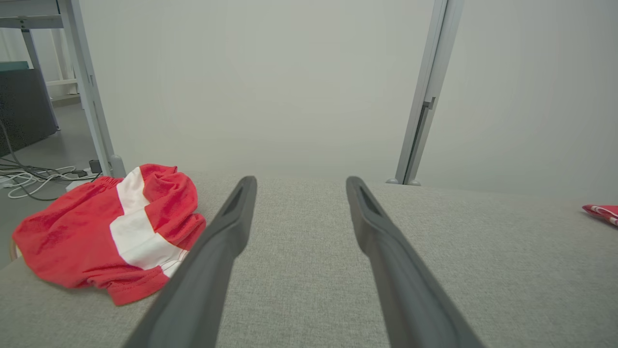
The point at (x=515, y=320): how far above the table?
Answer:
It's 0 cm up.
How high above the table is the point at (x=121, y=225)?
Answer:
Its height is 4 cm.
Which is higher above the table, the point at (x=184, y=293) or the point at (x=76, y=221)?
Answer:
It's the point at (x=184, y=293).
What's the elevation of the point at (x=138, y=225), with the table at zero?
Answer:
It's 3 cm up.
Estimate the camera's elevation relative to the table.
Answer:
The camera is at 20 cm.
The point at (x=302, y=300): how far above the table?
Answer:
It's 0 cm up.
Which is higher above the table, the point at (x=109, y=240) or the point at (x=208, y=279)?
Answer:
It's the point at (x=208, y=279).
